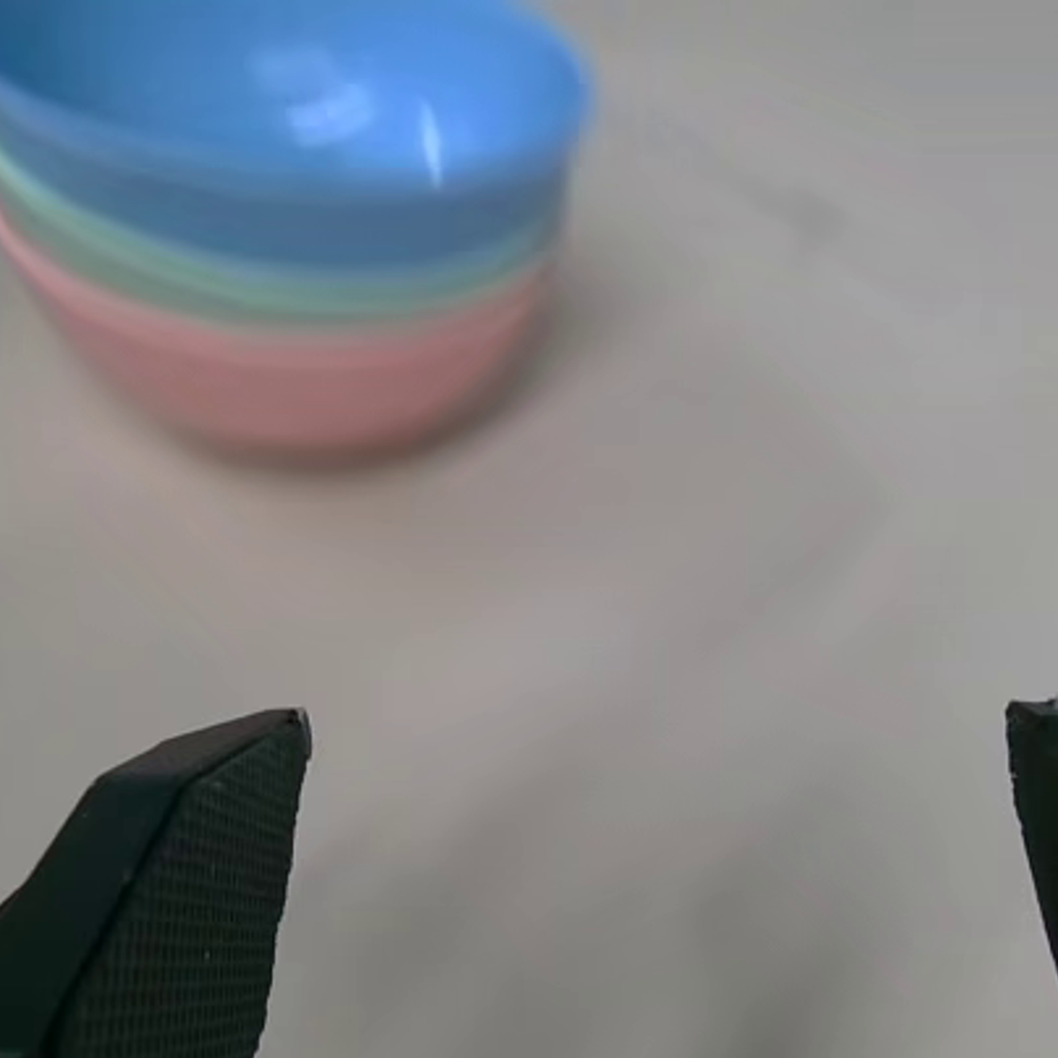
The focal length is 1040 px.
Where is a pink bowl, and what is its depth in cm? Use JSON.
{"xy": [360, 391], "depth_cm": 22.4}
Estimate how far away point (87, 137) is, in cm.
17.9
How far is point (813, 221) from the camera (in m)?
0.338
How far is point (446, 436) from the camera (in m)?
0.255
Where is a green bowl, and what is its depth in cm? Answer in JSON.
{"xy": [202, 286], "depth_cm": 19.8}
